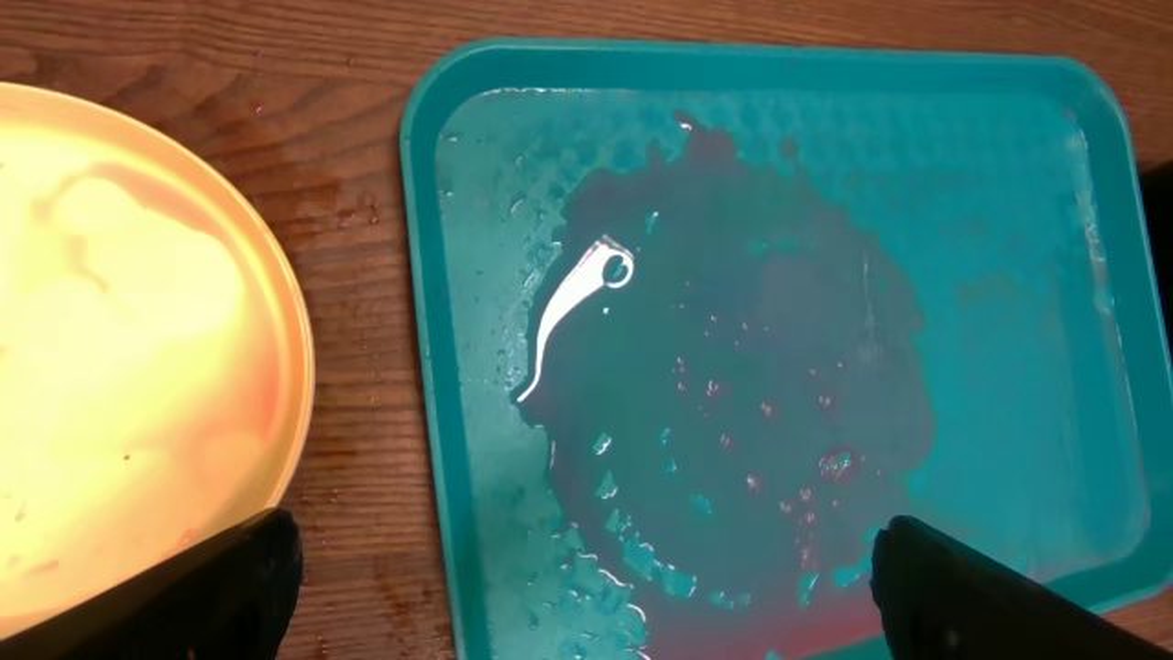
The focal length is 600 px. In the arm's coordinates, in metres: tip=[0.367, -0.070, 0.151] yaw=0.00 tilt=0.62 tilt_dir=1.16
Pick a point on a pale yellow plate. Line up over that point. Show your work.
Pale yellow plate: pixel (156, 347)
Going straight down, the gripper lands at: (478, 454)
Gap right in the picture ≈ -0.117 m
Gap up in the picture ≈ 0.040 m
Picture right, in the arm's axes = (cos(yaw), sin(yaw)) = (cos(0.00), sin(0.00)) = (1.000, 0.000)
Picture up, in the arm's axes = (-sin(yaw), cos(yaw)) = (0.000, 1.000)
Move = gap right · picture right + gap up · picture up = -0.117 · (1.000, 0.000) + 0.040 · (0.000, 1.000) = (-0.117, 0.040) m
Goal = tip + move = (0.367, -0.070) + (-0.117, 0.040) = (0.250, -0.030) m
Distance to move = √((-0.117)² + 0.040²) = 0.124 m
Lined up before moving (within 0.02 m)? 0.124 ≥ 0.02, so no
